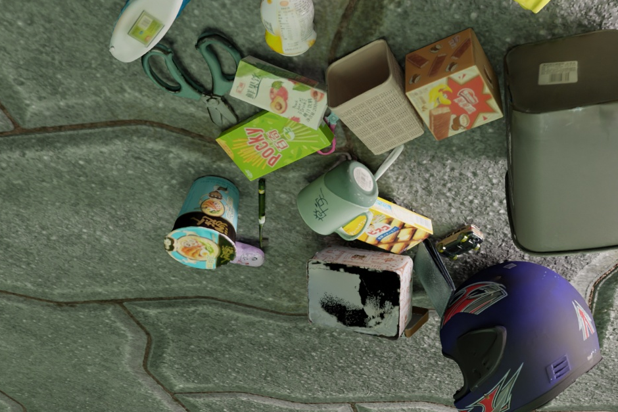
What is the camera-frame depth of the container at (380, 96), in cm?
77.9
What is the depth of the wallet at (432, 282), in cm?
106.8
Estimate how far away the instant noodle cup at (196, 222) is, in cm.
95.8
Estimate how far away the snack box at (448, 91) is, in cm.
76.4
